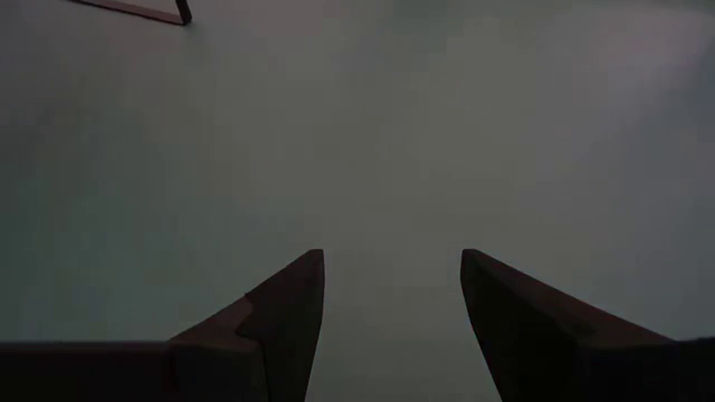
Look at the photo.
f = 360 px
Tell me whether pixel 457,114 is closer to the camera than pixel 451,329.
No
Depth of pixel 330,359 from the viewer? I need it in m. Leave out the unit.
0.140
depth from camera for pixel 83,191
I need it in m. Leave out the unit.
0.183
I'd like the distance from the camera to pixel 62,264. I need it in m. Leave out the unit.
0.158
I'd like the distance from the camera to pixel 450,60. I need it in m. Leave out the unit.
0.283
How far is pixel 480,203 from me, looking through this camera? I need it in m. Leave out the unit.
0.192
